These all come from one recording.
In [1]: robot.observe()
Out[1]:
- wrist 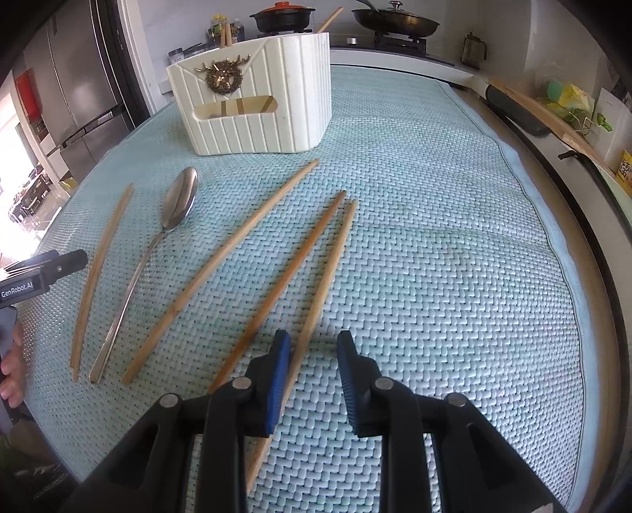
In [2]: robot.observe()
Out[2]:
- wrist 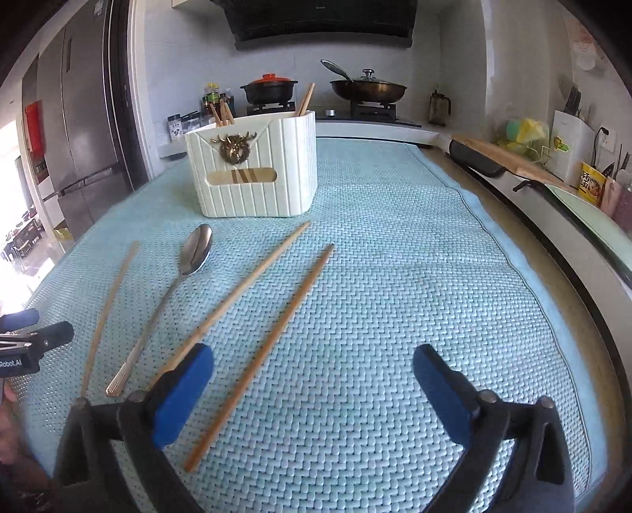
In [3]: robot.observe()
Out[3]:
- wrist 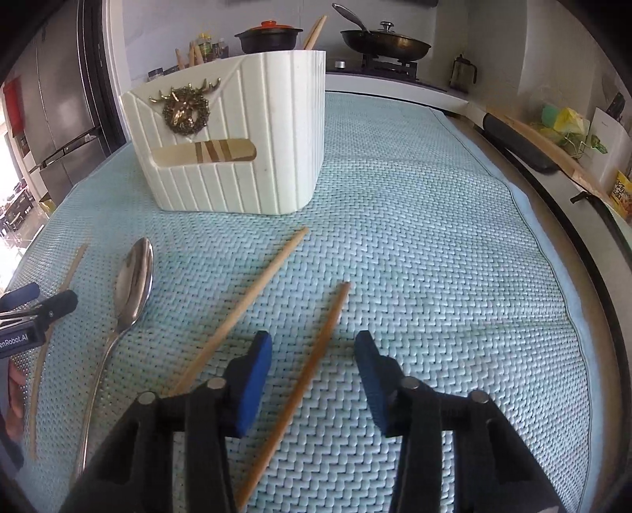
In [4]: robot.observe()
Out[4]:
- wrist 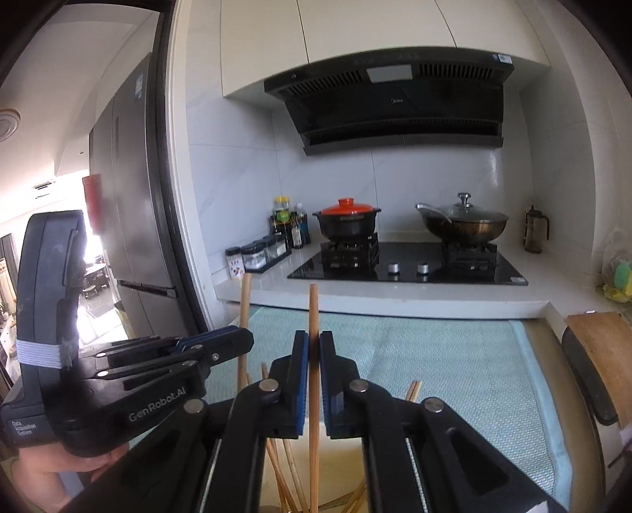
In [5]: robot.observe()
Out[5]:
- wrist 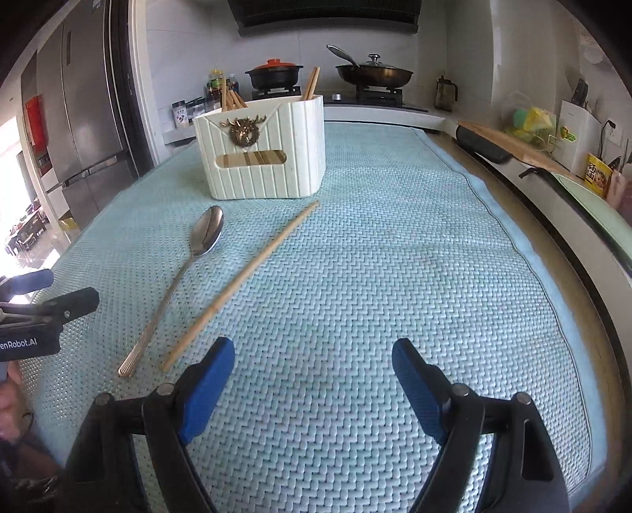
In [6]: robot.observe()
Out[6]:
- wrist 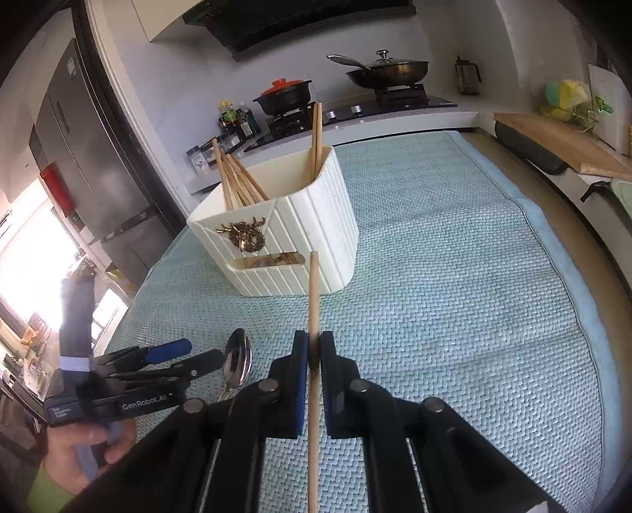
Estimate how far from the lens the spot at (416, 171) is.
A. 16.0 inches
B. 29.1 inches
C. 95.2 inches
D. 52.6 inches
A.
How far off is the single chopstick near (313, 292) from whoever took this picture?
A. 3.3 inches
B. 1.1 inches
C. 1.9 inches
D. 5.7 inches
D.
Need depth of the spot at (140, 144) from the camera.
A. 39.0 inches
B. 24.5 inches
B.
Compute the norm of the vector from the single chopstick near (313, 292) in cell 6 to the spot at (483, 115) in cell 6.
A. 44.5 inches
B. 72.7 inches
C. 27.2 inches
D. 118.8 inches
C.
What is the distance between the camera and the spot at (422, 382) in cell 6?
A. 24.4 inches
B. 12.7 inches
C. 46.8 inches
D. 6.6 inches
D.
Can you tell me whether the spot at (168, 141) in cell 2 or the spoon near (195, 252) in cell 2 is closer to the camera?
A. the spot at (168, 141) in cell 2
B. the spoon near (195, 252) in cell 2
B.
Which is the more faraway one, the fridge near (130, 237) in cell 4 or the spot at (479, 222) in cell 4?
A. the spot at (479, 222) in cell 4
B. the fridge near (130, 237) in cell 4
B.
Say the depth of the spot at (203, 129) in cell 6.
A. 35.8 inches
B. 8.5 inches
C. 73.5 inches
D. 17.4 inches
A.
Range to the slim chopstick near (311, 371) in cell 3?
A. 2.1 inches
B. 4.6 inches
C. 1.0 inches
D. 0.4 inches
B.
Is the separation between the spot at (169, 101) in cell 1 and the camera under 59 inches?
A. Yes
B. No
A.
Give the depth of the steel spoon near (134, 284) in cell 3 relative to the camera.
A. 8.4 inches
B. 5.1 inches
B.
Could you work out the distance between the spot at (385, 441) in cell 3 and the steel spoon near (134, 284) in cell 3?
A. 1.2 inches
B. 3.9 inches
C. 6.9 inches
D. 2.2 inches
C.
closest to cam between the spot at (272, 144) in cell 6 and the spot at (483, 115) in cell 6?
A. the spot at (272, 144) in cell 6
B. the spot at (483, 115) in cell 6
B.
